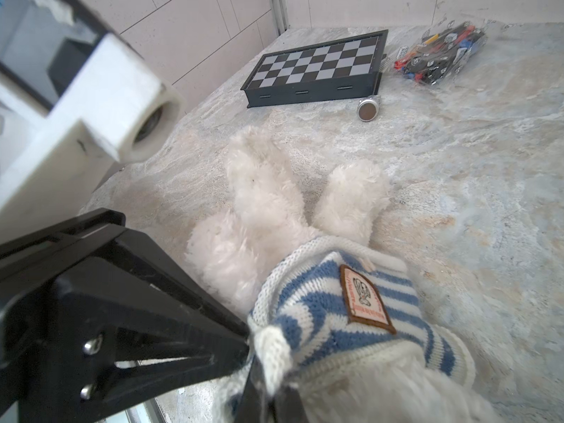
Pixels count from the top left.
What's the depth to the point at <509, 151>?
around 29.0cm
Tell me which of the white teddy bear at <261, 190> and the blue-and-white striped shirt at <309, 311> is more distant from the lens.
the white teddy bear
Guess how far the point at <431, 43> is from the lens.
around 40.8cm
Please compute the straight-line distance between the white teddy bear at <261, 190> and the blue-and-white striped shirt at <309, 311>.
around 11.2cm
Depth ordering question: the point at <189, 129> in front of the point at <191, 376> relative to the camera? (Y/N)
N
